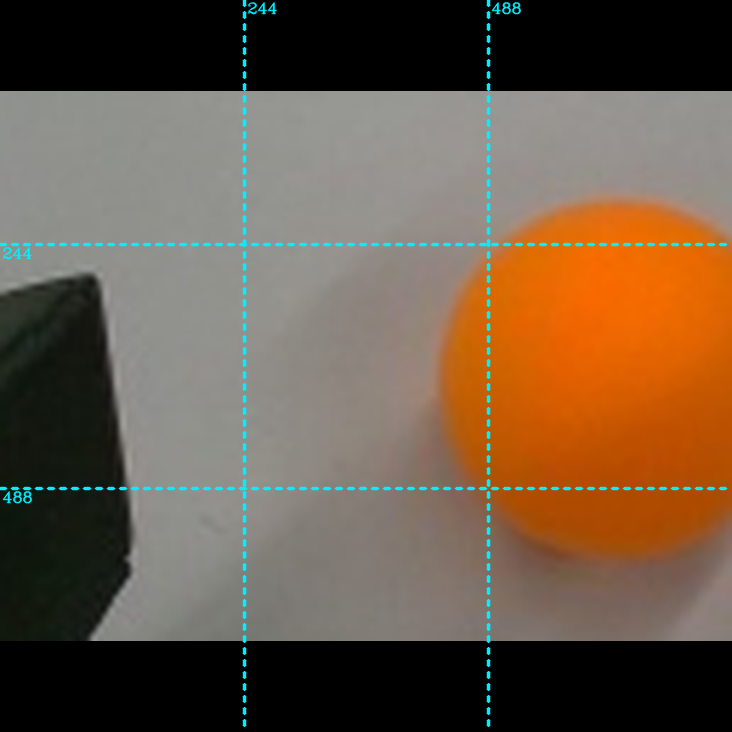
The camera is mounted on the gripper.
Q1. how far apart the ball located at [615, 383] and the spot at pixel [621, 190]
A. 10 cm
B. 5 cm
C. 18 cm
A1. B. 5 cm

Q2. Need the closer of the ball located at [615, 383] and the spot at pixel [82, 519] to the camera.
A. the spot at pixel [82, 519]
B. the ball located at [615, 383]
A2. A. the spot at pixel [82, 519]

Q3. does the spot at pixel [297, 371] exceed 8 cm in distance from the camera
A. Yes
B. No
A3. A. Yes

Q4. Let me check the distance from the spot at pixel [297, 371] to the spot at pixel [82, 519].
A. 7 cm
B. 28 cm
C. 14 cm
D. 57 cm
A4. A. 7 cm

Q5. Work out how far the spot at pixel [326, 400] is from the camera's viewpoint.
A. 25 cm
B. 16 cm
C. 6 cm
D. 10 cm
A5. B. 16 cm

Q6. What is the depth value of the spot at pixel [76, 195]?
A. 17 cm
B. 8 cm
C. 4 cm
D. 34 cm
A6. A. 17 cm

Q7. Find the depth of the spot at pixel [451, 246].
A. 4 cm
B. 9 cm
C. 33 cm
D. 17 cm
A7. D. 17 cm

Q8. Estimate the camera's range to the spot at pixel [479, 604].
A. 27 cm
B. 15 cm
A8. B. 15 cm

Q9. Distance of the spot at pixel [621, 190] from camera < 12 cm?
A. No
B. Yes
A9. A. No

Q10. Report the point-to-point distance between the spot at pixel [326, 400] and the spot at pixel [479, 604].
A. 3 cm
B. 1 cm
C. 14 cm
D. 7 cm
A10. A. 3 cm

